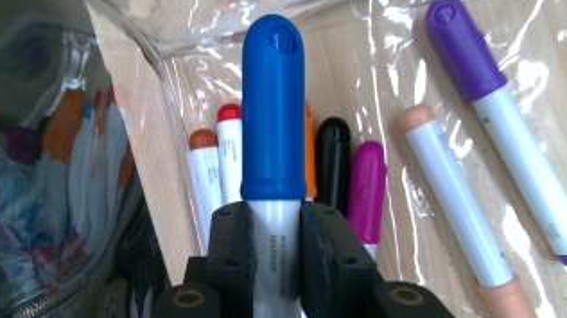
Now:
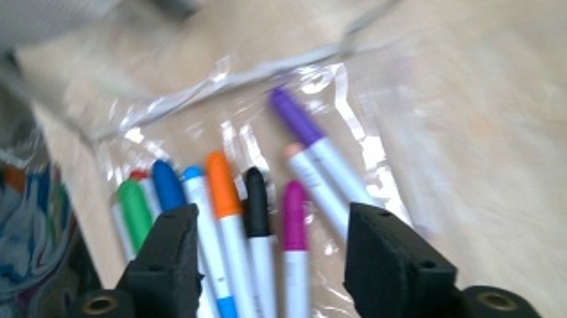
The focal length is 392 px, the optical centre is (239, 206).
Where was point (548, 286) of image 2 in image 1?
out of view
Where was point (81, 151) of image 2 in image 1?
[145, 70]
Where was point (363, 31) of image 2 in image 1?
out of view
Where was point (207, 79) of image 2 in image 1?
out of view
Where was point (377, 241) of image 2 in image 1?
on the gripper
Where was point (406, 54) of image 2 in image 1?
out of view
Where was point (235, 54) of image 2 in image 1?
out of view
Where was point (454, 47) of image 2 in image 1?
out of view
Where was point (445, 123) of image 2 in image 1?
out of view
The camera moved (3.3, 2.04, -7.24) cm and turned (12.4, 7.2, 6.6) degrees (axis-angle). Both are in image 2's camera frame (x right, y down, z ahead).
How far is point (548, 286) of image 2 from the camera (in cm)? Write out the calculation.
Match in image 1: out of view, so can't triangulate
Depth by eye ≈ 26.6 cm
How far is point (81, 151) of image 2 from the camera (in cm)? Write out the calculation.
Match in image 1: (145, 70)
Lens distortion: small
With the camera's turn undone = (145, 70) rotated by (-12.4, -7.2, -6.6) degrees = (86, 170)
Parallax in y = 170 - 151 = 19 px
Pixels from centre = 170 - 206 = -36 px
Depth = (focal length * move down - pixels from centre * move ahead) / parallax = (392 * 2.04 - (-36) * (-7.24)) / 19 = (799.68 - 260.64) / 19 = 539.04 / 19 = 28.4 cm
